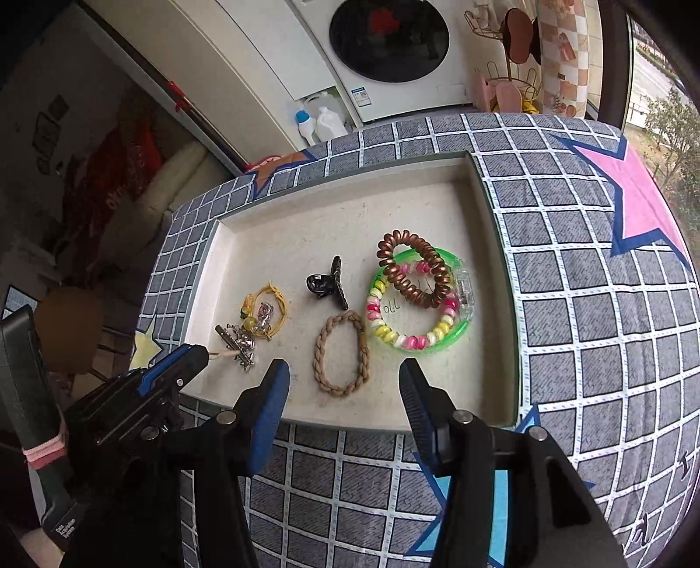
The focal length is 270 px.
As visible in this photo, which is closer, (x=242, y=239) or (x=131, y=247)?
(x=242, y=239)

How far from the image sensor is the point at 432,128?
0.254 meters

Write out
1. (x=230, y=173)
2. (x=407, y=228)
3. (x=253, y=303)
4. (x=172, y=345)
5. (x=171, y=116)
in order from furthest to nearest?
(x=230, y=173) > (x=171, y=116) > (x=172, y=345) > (x=253, y=303) > (x=407, y=228)

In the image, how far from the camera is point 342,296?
0.209 m

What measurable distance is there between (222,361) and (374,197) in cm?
22.5

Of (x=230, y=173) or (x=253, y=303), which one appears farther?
(x=230, y=173)

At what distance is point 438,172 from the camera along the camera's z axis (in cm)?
21.3

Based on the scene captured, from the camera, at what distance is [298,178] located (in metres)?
0.313

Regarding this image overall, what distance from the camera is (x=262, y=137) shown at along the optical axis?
0.966 m

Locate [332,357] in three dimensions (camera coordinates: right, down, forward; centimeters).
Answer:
(-0.8, 4.5, 20.4)

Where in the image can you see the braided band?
[341, 354]

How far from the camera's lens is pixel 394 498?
0.147m

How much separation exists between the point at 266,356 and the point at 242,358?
1.05 inches

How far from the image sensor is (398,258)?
0.194m

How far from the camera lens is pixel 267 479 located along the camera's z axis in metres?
0.187

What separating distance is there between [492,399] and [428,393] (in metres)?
0.091

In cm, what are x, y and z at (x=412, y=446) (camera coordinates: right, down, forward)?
(4.7, 10.0, 15.8)

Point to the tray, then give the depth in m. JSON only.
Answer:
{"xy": [350, 206], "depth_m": 0.256}

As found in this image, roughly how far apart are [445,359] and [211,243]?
279 mm
